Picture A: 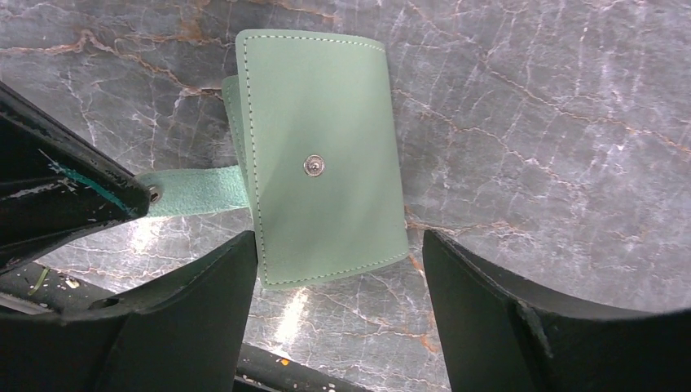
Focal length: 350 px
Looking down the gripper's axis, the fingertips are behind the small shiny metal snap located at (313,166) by 2 centimeters.
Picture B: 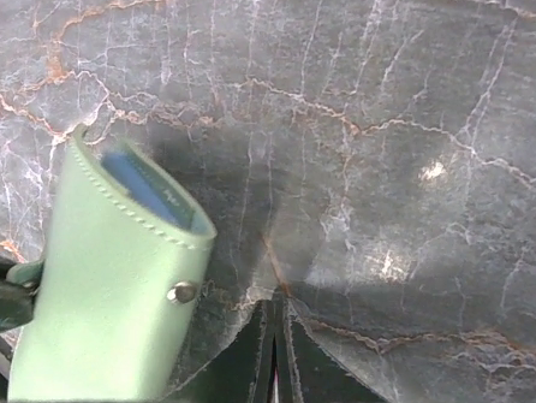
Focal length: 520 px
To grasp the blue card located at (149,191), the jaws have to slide left.
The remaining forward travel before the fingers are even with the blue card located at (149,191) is 2 centimeters.
